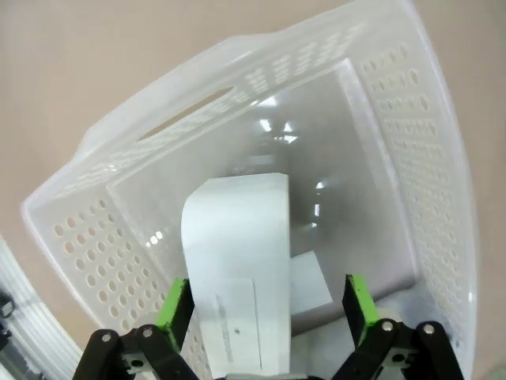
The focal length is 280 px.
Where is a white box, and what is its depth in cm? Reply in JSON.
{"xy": [237, 237], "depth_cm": 11.9}
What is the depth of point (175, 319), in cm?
11.6
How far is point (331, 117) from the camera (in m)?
0.169
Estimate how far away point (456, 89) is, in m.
0.155
